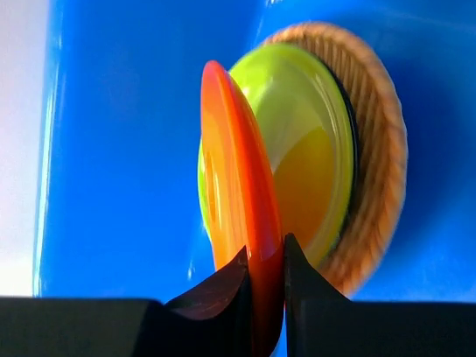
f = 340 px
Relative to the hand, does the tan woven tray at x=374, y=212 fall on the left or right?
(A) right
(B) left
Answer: A
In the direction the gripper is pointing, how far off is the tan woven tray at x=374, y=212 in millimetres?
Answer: 21 millimetres
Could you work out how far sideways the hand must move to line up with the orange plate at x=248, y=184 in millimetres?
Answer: left: 8 millimetres
